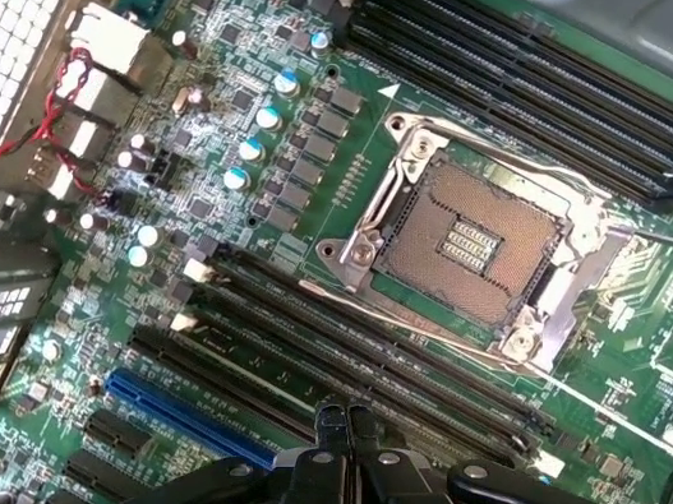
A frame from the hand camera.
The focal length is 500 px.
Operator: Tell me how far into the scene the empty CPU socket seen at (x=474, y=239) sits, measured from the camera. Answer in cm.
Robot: Somewhere near 19.8 centimeters.
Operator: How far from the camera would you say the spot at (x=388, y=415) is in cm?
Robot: It's about 19.8 centimeters away.
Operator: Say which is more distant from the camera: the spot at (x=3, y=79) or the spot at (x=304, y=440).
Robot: Probably the spot at (x=304, y=440).
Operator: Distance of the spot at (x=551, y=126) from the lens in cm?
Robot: I'd say 19.7 centimeters.
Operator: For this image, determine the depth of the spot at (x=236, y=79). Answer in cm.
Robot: Estimated at 20.0 centimeters.
